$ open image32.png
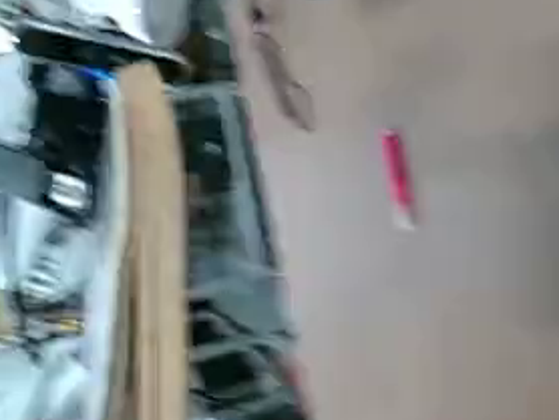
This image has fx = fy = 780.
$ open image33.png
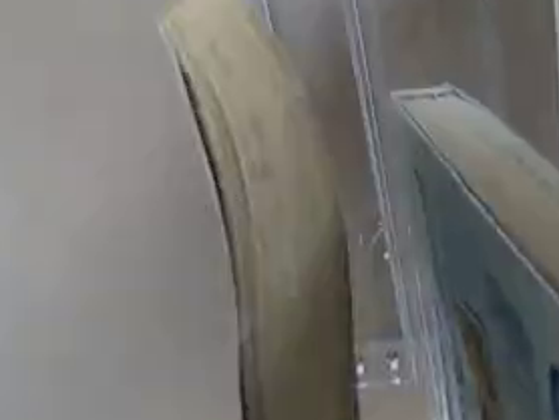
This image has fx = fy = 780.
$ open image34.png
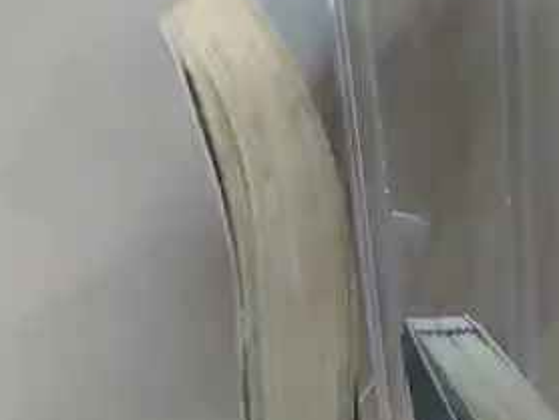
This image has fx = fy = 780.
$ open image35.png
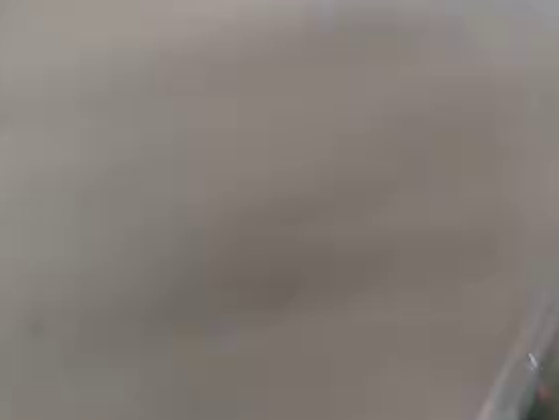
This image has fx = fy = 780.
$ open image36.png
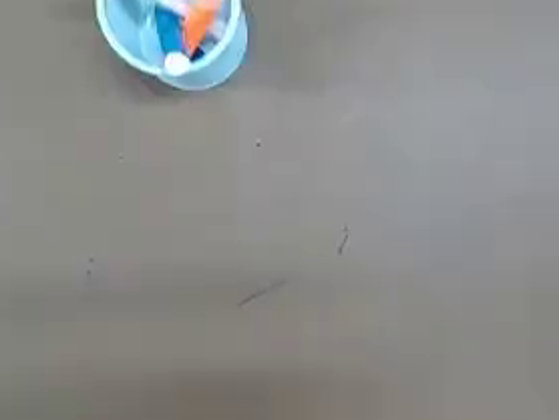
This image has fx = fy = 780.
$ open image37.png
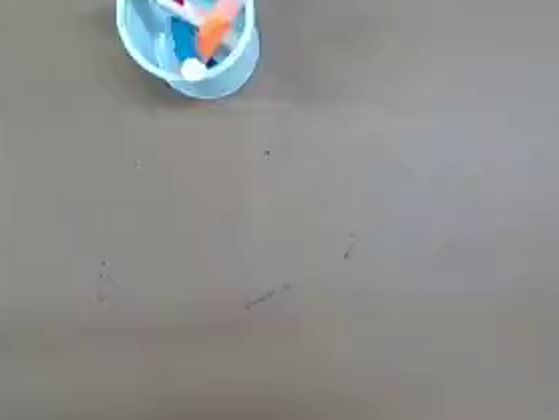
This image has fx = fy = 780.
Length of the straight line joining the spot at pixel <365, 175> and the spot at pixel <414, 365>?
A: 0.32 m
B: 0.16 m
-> B
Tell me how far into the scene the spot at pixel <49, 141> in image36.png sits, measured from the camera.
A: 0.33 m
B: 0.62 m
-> B
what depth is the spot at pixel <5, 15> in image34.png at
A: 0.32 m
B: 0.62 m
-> A
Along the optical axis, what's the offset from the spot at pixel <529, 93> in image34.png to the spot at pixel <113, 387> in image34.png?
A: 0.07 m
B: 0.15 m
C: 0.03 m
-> A
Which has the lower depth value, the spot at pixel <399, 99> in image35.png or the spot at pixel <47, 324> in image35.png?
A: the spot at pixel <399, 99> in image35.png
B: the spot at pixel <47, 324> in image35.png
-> A
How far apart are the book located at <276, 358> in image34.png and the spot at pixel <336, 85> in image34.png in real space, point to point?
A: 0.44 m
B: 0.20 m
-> B
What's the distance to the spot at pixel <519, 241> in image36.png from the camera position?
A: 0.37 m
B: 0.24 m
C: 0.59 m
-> C
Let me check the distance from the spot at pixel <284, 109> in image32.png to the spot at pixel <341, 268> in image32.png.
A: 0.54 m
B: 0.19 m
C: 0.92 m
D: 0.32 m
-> D
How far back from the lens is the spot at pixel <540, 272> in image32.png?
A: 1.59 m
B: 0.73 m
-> B
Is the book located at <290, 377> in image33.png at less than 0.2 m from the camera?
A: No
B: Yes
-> B
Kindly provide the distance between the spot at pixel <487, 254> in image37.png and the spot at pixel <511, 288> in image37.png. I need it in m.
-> 0.03 m
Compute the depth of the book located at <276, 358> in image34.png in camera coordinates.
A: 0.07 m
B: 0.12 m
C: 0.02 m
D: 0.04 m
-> B
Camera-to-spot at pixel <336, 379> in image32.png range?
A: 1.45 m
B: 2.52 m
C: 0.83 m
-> A
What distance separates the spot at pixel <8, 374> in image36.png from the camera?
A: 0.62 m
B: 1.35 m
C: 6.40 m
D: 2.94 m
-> A
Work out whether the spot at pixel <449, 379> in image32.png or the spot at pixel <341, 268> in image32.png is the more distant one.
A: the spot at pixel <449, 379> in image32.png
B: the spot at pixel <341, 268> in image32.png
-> B
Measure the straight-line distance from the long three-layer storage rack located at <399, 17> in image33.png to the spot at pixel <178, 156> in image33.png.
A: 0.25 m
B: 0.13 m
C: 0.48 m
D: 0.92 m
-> B
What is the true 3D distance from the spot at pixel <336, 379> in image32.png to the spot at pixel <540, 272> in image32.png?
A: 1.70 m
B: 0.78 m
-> B
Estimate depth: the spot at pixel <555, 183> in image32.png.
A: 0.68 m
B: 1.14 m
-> A
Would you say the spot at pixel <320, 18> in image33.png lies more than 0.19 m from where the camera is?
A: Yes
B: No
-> A
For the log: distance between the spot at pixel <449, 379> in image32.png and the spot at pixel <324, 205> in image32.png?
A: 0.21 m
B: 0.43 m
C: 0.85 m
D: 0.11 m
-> B
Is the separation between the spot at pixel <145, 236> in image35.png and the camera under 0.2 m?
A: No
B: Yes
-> A
